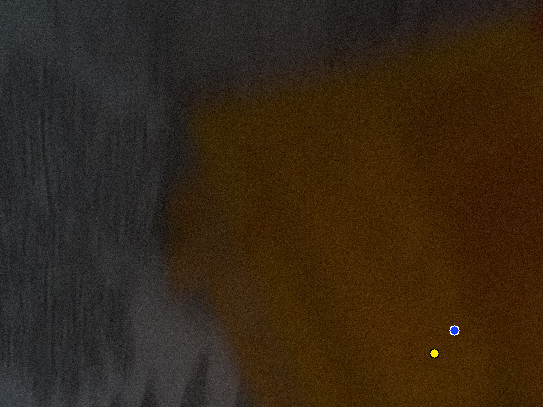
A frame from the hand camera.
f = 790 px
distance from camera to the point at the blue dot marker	30 centimeters
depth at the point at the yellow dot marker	30 centimeters
